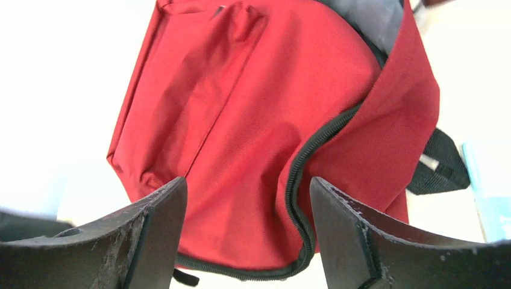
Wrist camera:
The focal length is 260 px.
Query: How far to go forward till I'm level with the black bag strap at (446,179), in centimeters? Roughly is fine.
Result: Around 3 cm forward.
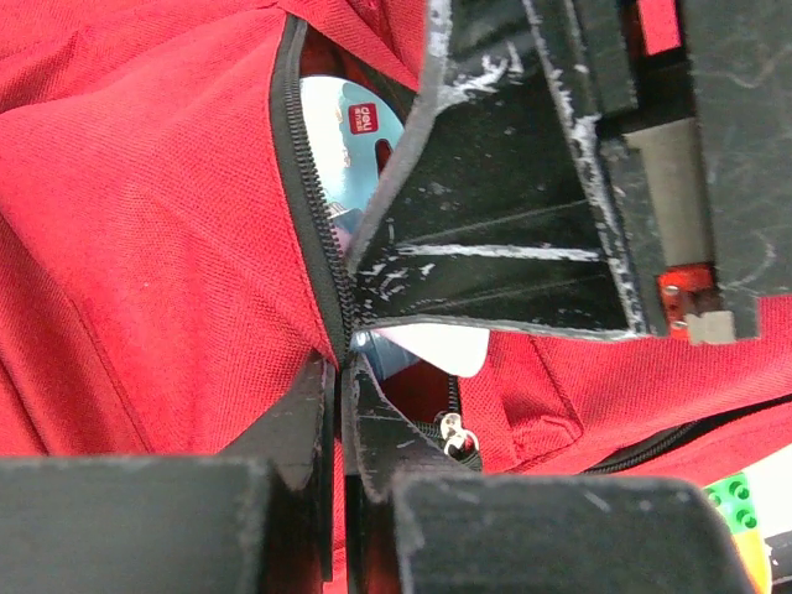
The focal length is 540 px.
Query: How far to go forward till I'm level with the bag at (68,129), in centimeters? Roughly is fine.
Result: Around 8 cm forward.
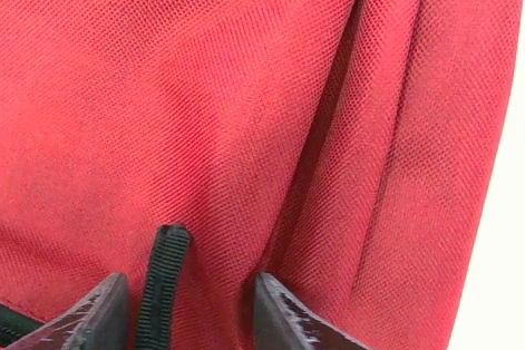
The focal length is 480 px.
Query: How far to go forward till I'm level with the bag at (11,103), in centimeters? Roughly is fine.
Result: Around 4 cm forward.
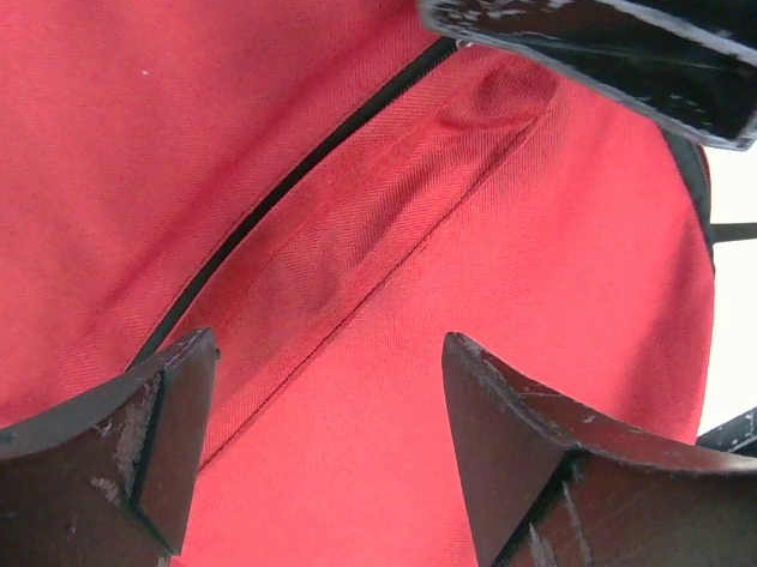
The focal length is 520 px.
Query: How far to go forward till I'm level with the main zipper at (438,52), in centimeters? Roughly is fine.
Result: Around 9 cm forward.
